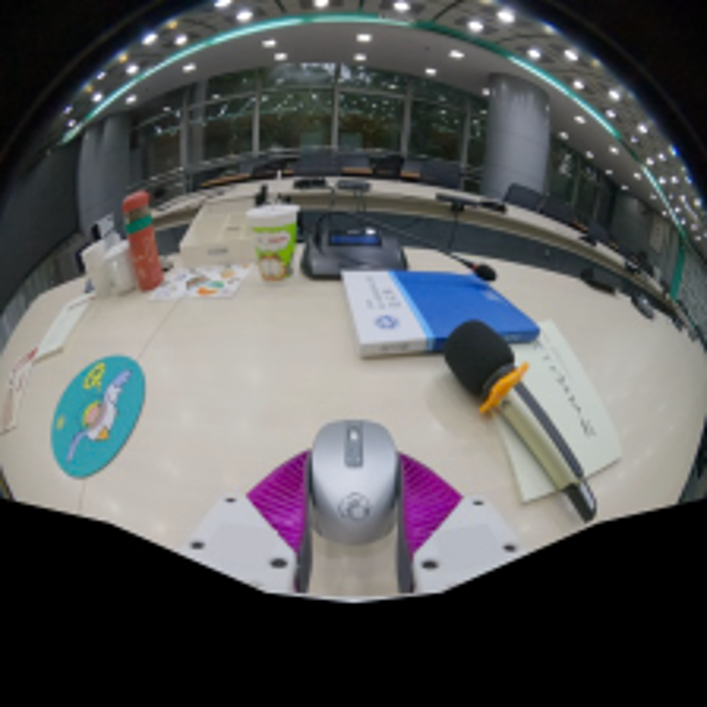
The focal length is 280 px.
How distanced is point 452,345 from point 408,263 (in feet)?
1.024

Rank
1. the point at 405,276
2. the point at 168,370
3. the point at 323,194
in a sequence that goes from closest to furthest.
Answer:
the point at 168,370
the point at 405,276
the point at 323,194

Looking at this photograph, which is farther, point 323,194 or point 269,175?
point 269,175

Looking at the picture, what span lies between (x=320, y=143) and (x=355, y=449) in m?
5.217

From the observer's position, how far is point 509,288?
55.0 centimetres

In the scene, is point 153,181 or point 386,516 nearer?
point 386,516

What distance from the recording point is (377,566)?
0.542 feet

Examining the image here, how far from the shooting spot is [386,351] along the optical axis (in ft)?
1.109

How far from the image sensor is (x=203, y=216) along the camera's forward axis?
565 mm

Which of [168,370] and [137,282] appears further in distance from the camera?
[137,282]

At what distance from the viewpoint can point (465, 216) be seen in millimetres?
1470

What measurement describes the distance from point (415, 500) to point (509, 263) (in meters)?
0.798

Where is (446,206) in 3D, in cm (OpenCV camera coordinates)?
(56.4, -88.9, 144.8)

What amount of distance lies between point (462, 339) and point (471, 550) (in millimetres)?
238

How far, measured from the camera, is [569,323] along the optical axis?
466 mm

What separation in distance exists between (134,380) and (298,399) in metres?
0.238

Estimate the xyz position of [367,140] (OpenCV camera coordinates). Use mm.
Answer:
(247, -3827, 3879)

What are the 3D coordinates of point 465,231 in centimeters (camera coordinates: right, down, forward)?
(148.9, -161.1, 322.8)

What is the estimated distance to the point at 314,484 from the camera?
0.452ft

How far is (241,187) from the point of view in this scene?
67.77 inches

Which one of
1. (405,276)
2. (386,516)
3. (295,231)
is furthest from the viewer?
(405,276)

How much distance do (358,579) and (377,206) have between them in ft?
5.496

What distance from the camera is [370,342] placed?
328 millimetres
